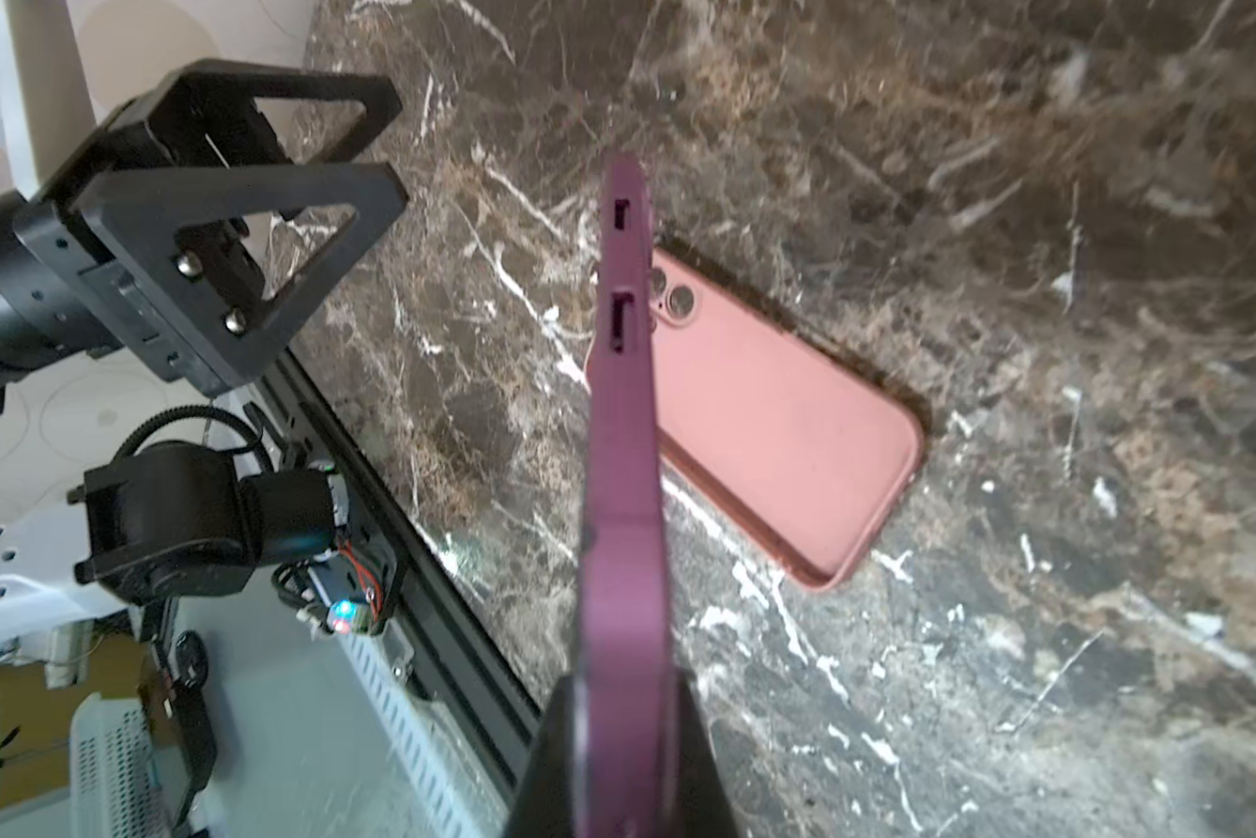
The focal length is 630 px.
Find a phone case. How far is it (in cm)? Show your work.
Position in the image: (801, 447)
Opposite edges: (703, 490), (800, 340)
Size in the image = √((800 - 703)² + (490 - 340)²) = 179 px
Physical size ≈ 7.4 cm
Depth = focal length × physical size / size in the image = 630 × 7.4 / 179 = 26.0 cm
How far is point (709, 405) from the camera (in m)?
0.273
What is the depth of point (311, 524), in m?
0.450
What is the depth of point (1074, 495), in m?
0.189
